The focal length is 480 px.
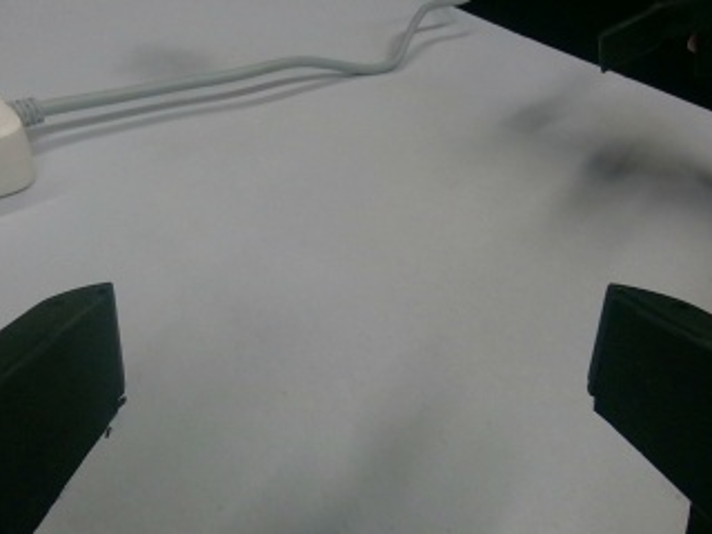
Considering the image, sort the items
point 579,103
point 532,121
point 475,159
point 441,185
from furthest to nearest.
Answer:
point 579,103
point 532,121
point 475,159
point 441,185

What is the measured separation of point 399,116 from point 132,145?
0.182 metres

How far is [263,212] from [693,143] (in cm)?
39.7

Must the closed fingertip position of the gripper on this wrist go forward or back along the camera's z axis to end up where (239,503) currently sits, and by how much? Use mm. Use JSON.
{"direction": "forward", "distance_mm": 26}

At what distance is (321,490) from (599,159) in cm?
32.9

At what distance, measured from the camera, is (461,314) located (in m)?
0.222

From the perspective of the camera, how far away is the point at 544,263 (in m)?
0.266

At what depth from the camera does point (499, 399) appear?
0.638 ft

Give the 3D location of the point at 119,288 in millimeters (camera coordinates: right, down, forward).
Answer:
(-93, 8, 181)

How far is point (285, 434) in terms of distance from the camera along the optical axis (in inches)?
6.27

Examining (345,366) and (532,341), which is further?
(532,341)

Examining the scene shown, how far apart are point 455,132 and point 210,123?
17.0 cm

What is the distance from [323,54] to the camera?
386 millimetres

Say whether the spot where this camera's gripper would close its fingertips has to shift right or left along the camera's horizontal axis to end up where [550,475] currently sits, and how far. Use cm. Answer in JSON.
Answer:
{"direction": "right", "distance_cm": 6.9}

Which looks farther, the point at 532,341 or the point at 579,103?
the point at 579,103

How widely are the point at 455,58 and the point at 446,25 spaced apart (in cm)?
8.6

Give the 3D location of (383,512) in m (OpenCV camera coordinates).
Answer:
(0.008, 0.077, 0.151)

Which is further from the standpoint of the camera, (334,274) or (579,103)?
(579,103)

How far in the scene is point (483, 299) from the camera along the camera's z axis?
23.4cm

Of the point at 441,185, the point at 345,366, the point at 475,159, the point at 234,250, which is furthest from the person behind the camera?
the point at 475,159

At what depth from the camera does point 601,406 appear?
0.089 meters

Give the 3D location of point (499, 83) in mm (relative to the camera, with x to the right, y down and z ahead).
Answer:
(123, -159, 431)

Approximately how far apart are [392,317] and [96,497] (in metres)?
0.127

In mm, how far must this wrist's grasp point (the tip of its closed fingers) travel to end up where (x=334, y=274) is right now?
105

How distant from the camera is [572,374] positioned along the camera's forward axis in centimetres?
21.4

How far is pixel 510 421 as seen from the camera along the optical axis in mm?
188

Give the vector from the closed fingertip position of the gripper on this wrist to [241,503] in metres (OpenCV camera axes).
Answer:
(-0.033, 0.063, 0.027)
